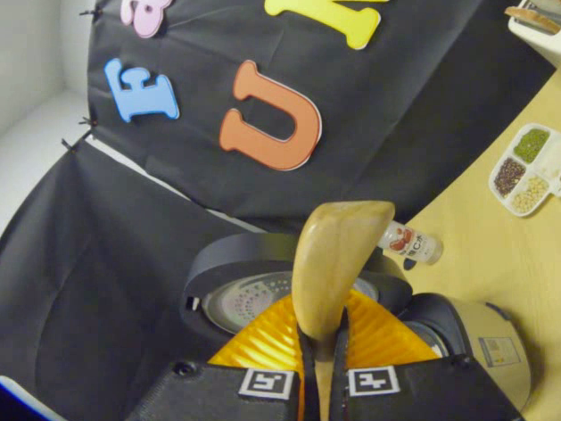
i need the depth for the point at column 149, row 213
(in centimetres) Tell me briefly. 89.7 cm, roughly.
How far is the point at column 323, row 63 to the point at column 261, row 367? (in centimetres) Tell me briefly. Close to 67.2 cm.
What's the range from the camera to the point at column 296, row 169? (in centimetres) Answer in a sentence. I'd estimate 77.6 cm.
Am I right that the point at column 323, row 63 is closer to the camera than the point at column 438, row 20, or not? nope
How far back from the lens is the point at column 261, row 367? (in centimetres) Tell me briefly. Looks like 8.3 cm.
the point at column 325, row 271 vs the point at column 238, row 20, which is further away
Answer in a sentence. I'd go with the point at column 238, row 20.
Based on this photo, what's the distance between the point at column 296, row 169 and the point at column 325, row 271? (in centimetres) Answer in a sentence. It's about 69.7 cm.
